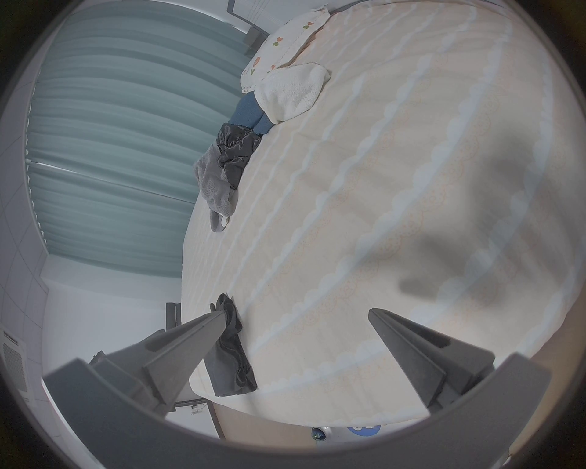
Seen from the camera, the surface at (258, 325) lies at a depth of 24.4cm.
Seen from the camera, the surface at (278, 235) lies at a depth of 24.4cm.
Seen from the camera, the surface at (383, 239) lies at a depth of 12.8cm.
